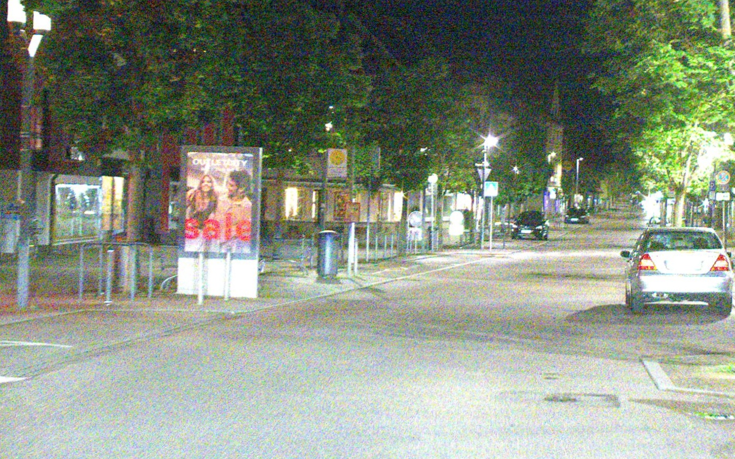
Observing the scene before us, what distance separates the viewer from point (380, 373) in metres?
17.7

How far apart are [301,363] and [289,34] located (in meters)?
24.9

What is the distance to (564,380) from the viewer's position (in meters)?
17.5

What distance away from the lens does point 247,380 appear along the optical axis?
16717mm

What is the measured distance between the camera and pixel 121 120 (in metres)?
31.5

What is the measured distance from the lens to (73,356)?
1892cm

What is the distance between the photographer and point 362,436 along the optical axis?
12.7 metres

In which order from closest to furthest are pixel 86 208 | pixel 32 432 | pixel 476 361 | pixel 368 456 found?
pixel 368 456
pixel 32 432
pixel 476 361
pixel 86 208

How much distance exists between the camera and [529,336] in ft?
77.9

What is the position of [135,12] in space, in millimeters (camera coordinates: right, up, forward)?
(-3831, 3553, 30142)

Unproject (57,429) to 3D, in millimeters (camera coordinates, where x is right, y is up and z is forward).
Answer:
(-2139, -1374, 12618)

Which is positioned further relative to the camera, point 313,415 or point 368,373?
point 368,373

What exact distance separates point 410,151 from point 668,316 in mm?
34758

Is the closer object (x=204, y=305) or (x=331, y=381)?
(x=331, y=381)

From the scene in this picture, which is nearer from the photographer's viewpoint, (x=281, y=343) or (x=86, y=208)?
(x=281, y=343)

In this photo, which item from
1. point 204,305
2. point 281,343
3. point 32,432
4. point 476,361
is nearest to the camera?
point 32,432

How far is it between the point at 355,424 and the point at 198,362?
548 cm

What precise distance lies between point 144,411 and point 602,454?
378 centimetres

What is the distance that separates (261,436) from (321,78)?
31.4 meters

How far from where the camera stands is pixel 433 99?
63.4 metres

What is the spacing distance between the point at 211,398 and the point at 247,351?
5423mm

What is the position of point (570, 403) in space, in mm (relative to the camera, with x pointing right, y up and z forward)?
(1715, -1467, 15431)

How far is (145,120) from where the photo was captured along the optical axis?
1248 inches
